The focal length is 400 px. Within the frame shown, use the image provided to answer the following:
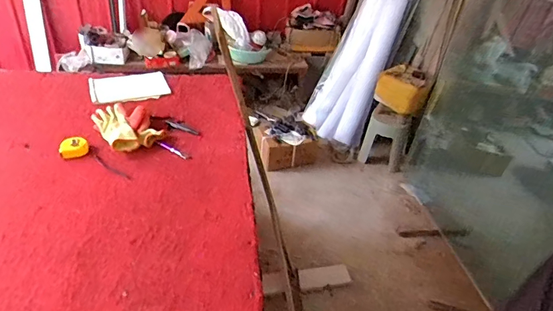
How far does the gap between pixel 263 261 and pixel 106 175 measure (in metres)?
1.039

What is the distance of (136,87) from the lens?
1.438 meters

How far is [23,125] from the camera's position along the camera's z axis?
46.69 inches

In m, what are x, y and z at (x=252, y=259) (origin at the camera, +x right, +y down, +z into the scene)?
(-0.050, 0.218, 0.834)

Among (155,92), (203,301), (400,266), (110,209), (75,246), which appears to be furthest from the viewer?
(400,266)

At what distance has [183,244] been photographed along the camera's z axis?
86.1 centimetres

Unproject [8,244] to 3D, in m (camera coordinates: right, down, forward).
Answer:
(-0.565, 0.187, 0.840)

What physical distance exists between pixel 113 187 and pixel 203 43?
6.482ft

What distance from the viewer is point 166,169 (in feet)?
3.520

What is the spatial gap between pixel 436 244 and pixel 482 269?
0.240 m

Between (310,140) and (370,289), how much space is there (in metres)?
0.975

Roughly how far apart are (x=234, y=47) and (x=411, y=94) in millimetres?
1243

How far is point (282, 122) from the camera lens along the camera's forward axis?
255.3cm

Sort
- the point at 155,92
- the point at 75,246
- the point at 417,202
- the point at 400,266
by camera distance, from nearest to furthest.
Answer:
the point at 75,246
the point at 155,92
the point at 400,266
the point at 417,202

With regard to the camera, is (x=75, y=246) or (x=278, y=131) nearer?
(x=75, y=246)

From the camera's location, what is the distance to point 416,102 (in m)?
2.748

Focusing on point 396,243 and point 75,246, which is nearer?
point 75,246

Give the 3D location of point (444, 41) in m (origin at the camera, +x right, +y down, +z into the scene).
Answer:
(1.121, -0.760, 2.654)

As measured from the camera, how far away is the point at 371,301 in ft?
5.796

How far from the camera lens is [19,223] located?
88.7 cm

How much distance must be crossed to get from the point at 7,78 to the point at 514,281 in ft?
7.761

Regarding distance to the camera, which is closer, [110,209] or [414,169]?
[110,209]

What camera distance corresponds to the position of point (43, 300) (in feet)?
2.401
